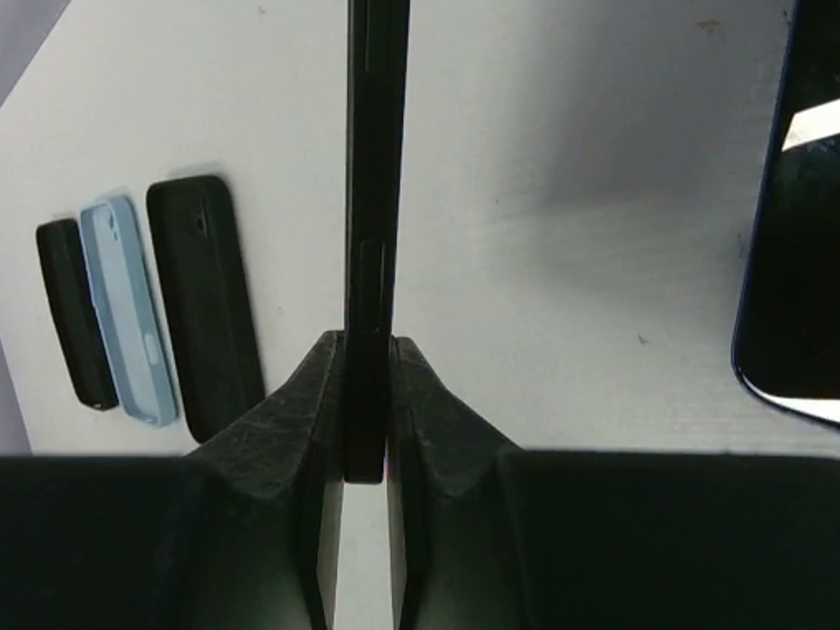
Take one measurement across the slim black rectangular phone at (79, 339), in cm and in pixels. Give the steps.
Physical size ≈ 14.9 cm
Edge pixels: (53, 222), (95, 408)
Apparent size = √((95 - 53)² + (408 - 222)²) = 191 px
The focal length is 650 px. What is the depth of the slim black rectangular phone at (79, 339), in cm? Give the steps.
Depth = focal length × physical size / apparent size = 650 × 14.9 / 191 = 50.7 cm
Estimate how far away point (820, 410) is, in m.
0.140
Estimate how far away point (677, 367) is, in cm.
16.8
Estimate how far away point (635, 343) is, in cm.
17.5
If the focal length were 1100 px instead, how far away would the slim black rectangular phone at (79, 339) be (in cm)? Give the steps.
Depth = focal length × physical size / apparent size = 1100 × 14.9 / 191 = 85.8 cm
